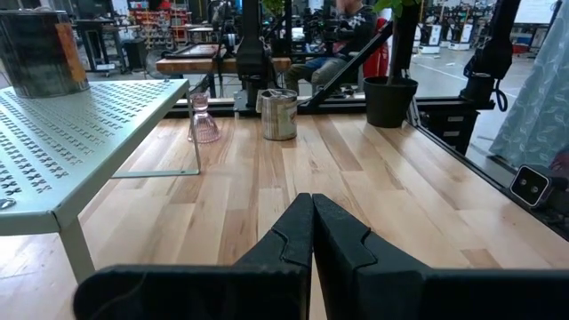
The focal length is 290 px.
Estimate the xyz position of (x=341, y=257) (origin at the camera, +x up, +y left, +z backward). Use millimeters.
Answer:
(-22, -13, -67)

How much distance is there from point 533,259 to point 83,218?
1.761 feet

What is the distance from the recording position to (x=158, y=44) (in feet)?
12.835

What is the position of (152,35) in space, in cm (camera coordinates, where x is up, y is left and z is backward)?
(172.3, 181.2, -385.5)

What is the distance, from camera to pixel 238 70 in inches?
26.99

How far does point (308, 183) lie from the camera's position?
1.466ft

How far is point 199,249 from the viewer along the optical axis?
32.4cm

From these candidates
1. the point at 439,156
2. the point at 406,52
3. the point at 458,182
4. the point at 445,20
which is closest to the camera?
the point at 458,182

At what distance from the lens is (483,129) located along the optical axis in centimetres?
232.8

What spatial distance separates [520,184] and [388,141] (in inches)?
9.59

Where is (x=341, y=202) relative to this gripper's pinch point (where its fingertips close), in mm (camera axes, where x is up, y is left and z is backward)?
(-36, -67, -292)

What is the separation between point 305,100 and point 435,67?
3164 millimetres

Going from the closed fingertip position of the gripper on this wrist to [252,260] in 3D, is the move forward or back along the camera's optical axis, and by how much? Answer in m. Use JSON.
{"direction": "back", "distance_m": 0.049}

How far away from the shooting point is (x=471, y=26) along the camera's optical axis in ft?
10.454

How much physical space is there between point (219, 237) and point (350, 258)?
0.992ft

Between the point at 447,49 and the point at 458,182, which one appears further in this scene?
the point at 447,49

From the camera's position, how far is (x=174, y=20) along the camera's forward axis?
12.277ft

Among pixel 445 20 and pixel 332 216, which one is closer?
pixel 332 216

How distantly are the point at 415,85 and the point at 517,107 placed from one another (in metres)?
1.555

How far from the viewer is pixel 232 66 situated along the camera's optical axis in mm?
1571

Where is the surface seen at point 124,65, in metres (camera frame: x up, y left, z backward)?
(1.398, 2.322, -4.097)

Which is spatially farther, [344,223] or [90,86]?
[90,86]

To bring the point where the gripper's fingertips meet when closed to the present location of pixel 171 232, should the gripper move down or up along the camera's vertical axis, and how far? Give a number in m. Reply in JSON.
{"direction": "down", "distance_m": 0.066}

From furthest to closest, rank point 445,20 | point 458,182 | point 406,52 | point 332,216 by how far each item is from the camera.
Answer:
point 445,20, point 406,52, point 458,182, point 332,216

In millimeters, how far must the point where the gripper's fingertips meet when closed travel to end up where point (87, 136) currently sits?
212

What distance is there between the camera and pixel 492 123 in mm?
2422

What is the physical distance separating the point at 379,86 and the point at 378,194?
300 mm
